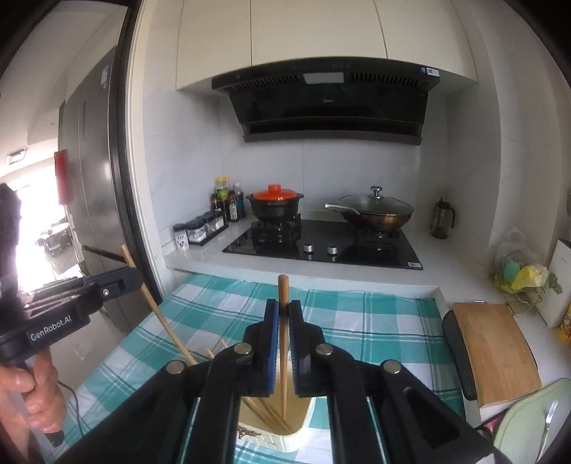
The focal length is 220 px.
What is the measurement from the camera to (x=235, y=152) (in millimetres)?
1162

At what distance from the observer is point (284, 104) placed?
0.83 m

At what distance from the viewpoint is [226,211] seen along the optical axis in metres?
1.15

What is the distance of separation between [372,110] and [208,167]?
2.836 ft

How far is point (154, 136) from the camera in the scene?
0.68 metres

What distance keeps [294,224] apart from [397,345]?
0.66m

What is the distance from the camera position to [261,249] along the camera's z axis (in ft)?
2.77

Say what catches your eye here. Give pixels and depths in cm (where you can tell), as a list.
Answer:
- stove (321, 246): 84.1 cm
- pale green tray (528, 425)
- cutting board (496, 353)

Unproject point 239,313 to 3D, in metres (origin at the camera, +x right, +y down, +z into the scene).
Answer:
(-0.121, 0.190, 0.604)

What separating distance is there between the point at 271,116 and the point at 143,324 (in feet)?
3.25

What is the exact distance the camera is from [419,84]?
1.773 ft

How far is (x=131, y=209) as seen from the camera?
0.70m

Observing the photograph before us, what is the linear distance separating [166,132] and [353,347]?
101.5cm

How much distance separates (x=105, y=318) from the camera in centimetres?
148.1

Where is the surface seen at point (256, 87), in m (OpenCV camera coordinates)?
(-0.110, -0.682, 0.754)

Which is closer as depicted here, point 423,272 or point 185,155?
point 423,272

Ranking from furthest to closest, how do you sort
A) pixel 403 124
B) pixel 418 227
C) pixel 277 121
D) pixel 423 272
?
pixel 418 227
pixel 277 121
pixel 403 124
pixel 423 272

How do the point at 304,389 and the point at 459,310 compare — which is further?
the point at 459,310
